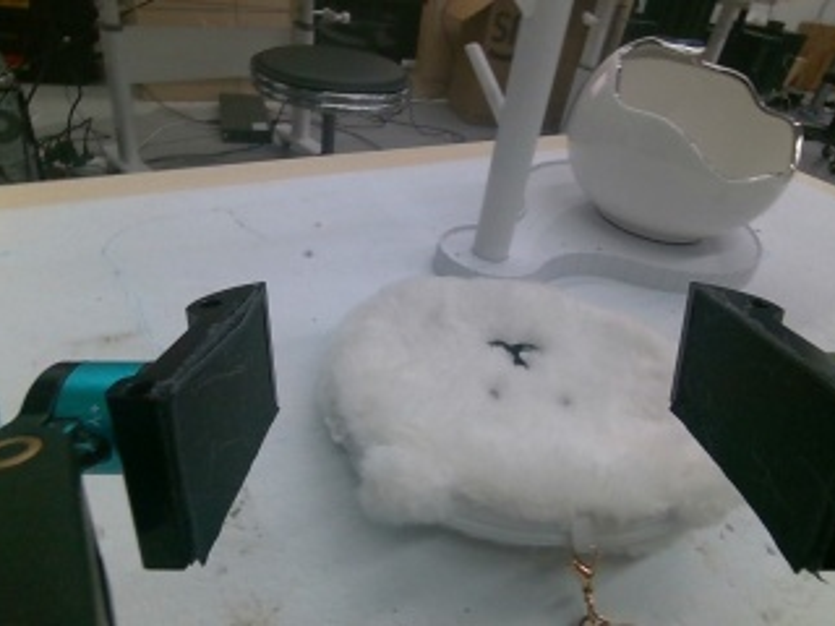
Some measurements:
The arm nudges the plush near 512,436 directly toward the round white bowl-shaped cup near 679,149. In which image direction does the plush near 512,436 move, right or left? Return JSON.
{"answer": "right"}

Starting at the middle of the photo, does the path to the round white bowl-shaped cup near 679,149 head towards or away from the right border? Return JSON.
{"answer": "towards"}

